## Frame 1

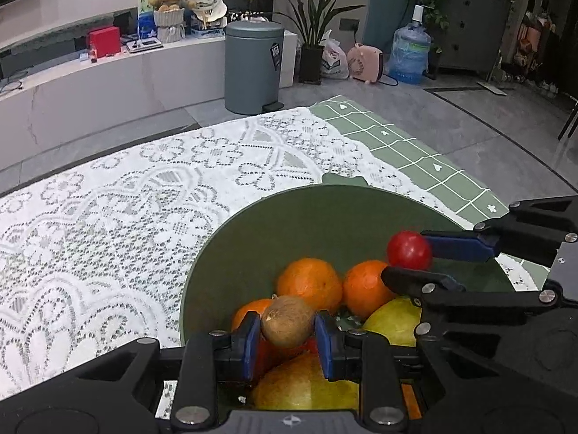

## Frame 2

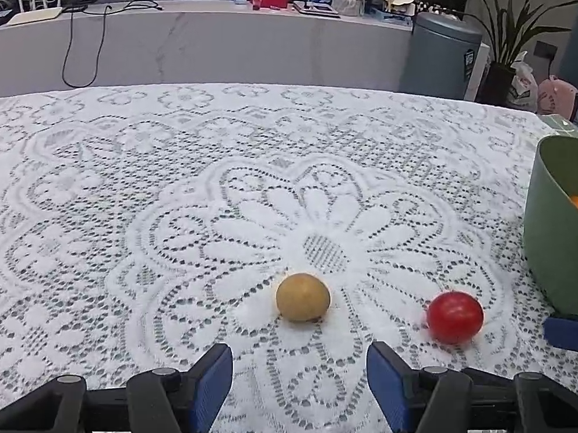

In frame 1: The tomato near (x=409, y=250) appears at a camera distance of 18.8 cm.
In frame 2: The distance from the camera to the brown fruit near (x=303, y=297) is 21.7 cm.
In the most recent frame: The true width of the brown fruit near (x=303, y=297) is 2.9 cm.
